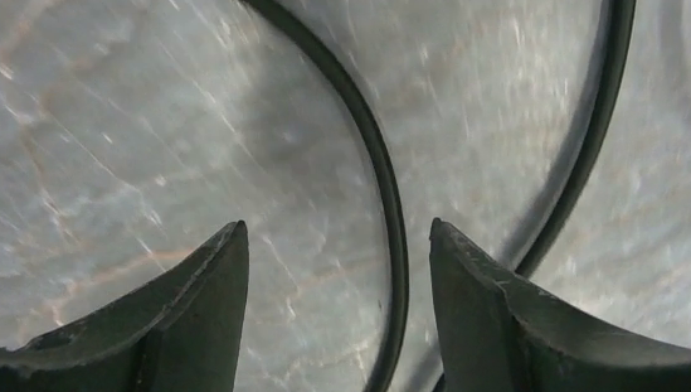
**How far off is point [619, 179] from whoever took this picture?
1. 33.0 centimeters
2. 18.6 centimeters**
2

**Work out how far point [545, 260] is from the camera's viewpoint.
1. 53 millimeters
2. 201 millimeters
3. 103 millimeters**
2

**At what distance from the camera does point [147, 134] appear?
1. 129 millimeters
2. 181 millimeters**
2

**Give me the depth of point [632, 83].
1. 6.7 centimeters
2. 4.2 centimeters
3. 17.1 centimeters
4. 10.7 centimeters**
3

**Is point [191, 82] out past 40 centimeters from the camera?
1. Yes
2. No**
2

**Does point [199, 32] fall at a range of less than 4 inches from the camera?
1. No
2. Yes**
1

